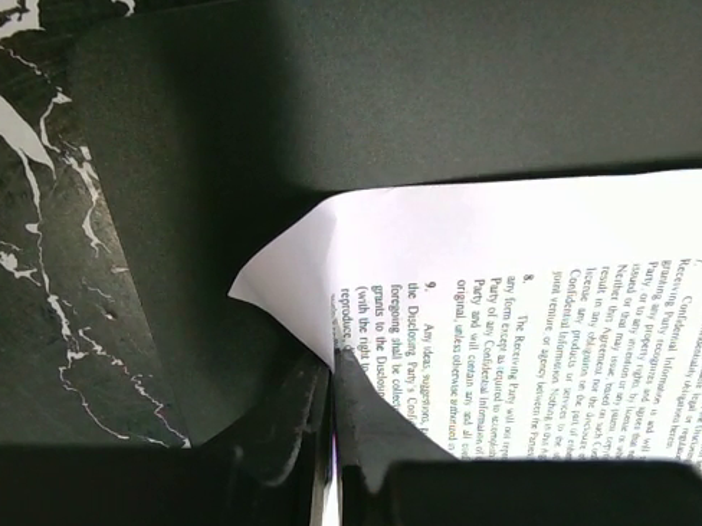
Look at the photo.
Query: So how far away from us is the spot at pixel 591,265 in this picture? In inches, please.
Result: Roughly 6in.
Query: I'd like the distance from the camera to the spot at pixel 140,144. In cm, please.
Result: Roughly 12cm.
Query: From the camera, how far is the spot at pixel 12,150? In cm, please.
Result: I'd estimate 12cm.
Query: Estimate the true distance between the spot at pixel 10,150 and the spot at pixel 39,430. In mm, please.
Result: The distance is about 76mm.
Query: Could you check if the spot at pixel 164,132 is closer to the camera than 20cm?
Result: Yes
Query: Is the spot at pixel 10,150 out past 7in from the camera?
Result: No
